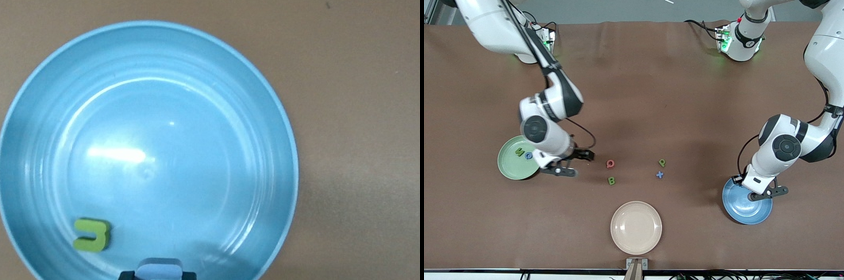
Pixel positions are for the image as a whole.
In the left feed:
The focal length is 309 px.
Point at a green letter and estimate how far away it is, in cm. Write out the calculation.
Position in the image: (101, 236)
Opposite edges: (90, 250), (93, 219)
Apparent span = √((93 - 90)² + (250 - 219)²) = 31 px
Actual span ≈ 2.2 cm
Depth = focal length · actual span / apparent span = 309 · 2.2 / 31 = 21.9 cm
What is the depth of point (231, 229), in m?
0.22
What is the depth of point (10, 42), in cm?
22.8
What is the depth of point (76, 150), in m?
0.22
